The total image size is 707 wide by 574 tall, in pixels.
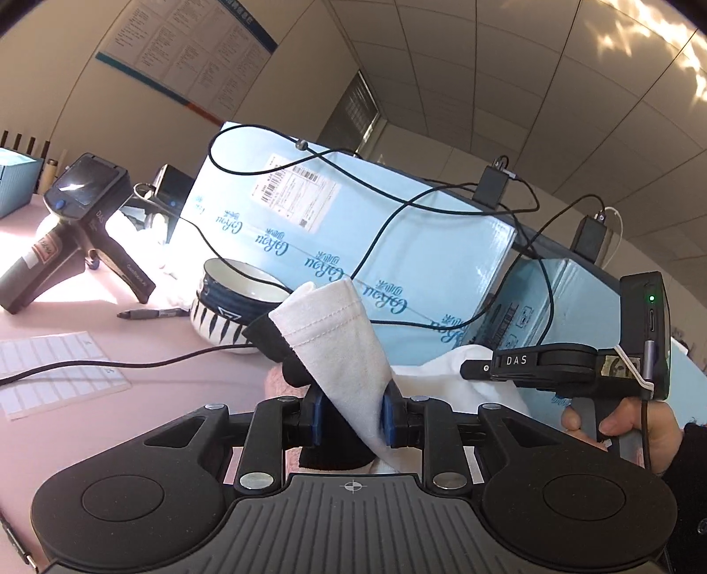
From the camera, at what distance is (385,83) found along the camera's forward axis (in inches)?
120.02

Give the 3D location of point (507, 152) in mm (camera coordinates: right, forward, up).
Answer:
(1770, 3252, 1765)

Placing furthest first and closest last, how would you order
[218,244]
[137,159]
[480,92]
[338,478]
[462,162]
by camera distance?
1. [462,162]
2. [480,92]
3. [137,159]
4. [218,244]
5. [338,478]

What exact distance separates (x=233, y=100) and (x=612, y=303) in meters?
2.427

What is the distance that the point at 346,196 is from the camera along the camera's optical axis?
403 millimetres

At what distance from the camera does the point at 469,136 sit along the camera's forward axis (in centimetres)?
341.6

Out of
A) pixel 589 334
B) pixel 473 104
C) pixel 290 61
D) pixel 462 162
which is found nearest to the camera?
pixel 589 334

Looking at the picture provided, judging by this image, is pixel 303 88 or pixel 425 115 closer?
pixel 303 88

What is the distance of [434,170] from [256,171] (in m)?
4.069

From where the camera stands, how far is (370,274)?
0.395m

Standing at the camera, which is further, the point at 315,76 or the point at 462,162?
the point at 462,162

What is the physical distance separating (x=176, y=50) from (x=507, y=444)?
2186 millimetres

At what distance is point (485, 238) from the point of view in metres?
0.349

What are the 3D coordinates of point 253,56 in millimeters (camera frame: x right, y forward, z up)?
(-716, 1758, 1749)

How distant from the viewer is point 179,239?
49.8 cm

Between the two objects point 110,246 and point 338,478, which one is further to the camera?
point 110,246

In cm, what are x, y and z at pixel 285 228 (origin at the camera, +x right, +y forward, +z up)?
(-9.5, 43.3, 10.3)

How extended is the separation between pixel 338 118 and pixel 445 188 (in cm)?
344.8

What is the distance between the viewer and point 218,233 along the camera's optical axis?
0.469m

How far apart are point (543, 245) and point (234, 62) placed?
226.5cm

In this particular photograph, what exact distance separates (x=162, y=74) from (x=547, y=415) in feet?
7.161

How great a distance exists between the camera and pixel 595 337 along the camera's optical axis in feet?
1.050

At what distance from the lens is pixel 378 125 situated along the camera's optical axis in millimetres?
4092
